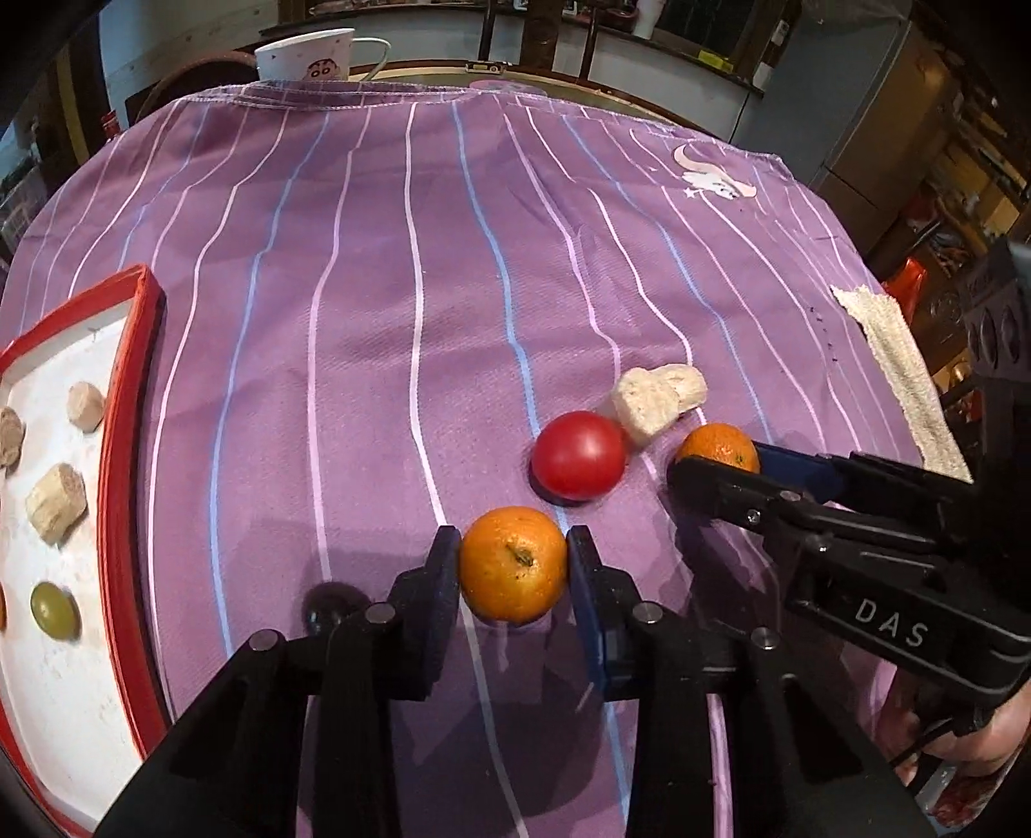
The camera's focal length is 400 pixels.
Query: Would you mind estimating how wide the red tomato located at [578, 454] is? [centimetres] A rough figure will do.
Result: Something like 3 cm.
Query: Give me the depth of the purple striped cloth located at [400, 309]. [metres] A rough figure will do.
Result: Looks like 0.16 m.
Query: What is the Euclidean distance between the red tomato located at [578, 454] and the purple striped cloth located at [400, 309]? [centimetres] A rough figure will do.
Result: It comes to 10 cm.
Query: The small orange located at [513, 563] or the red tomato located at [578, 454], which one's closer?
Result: Going with the small orange.
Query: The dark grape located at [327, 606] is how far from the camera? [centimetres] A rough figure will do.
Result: 10 cm from the camera.
